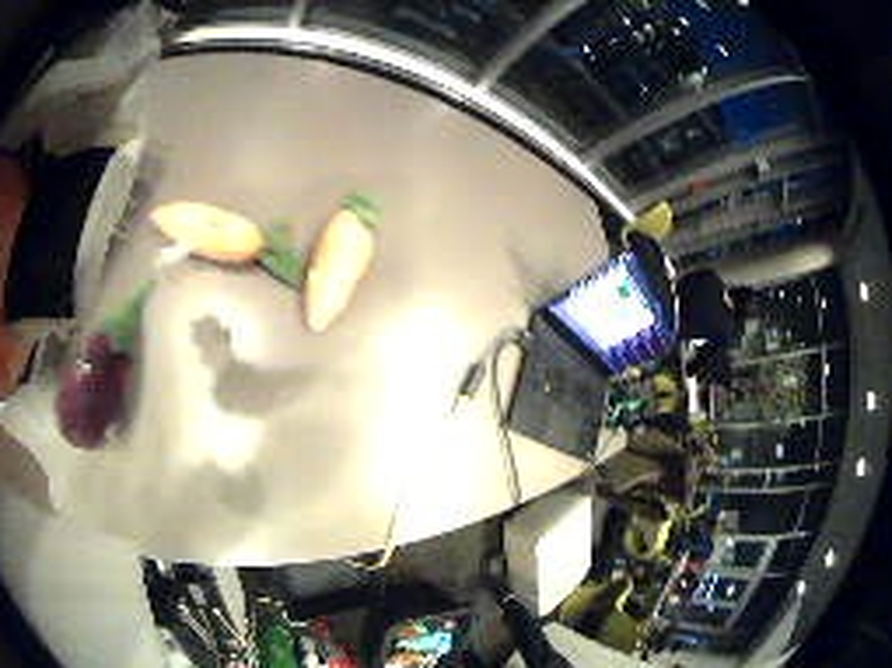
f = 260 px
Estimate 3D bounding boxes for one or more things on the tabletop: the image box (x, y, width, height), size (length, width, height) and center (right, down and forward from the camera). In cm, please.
- orange toy carrot: [304, 192, 77, 140]; [21.4, 7.2, 5.8]; [-13.4, -10.7, 32.3] cm

